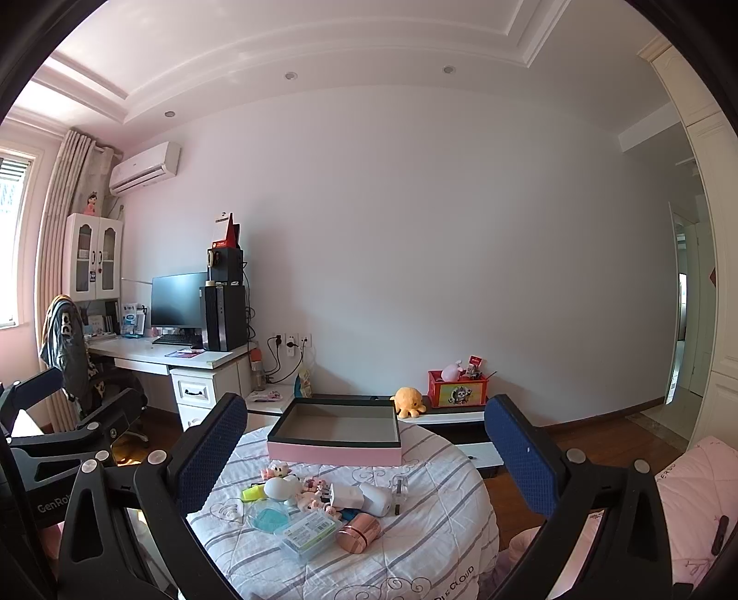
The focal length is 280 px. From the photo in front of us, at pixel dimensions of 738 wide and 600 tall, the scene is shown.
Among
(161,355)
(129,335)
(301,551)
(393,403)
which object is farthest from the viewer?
(129,335)

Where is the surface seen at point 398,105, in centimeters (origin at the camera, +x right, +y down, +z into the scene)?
(24.7, -150.0, 160.9)

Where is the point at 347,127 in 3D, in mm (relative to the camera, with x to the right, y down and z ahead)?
(-110, -1295, 1644)

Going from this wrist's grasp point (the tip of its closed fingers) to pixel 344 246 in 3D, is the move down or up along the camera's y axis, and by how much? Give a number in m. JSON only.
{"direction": "up", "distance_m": 0.460}

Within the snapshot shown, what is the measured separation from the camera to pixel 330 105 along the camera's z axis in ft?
5.362

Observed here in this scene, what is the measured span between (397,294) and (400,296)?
0.073 ft

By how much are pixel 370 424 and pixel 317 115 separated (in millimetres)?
1988

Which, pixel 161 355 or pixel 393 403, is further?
pixel 161 355

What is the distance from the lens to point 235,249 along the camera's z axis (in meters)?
1.543

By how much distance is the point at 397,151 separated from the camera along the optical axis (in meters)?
1.640

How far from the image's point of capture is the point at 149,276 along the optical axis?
179.9cm

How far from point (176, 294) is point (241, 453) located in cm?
152.6

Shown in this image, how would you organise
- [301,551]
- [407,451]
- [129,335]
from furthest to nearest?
[129,335] > [407,451] > [301,551]

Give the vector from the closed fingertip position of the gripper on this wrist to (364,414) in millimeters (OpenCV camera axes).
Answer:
(0, 234, 626)

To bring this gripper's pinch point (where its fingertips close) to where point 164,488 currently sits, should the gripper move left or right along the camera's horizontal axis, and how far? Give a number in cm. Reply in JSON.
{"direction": "left", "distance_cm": 5.6}

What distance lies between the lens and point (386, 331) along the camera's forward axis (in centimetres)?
171.3

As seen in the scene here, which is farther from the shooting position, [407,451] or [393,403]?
[393,403]

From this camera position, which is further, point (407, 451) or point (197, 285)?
point (197, 285)

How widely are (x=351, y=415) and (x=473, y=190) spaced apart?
158.6 cm

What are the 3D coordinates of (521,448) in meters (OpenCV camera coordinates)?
(0.056, 0.047, 0.081)

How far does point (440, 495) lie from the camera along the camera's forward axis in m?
0.417

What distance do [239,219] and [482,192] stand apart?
163.3 cm

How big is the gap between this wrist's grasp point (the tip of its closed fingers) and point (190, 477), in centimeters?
8.5

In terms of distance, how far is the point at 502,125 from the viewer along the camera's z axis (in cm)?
157.2

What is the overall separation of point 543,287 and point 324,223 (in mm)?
1511

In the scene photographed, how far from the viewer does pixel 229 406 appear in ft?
0.328

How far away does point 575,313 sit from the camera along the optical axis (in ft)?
5.360
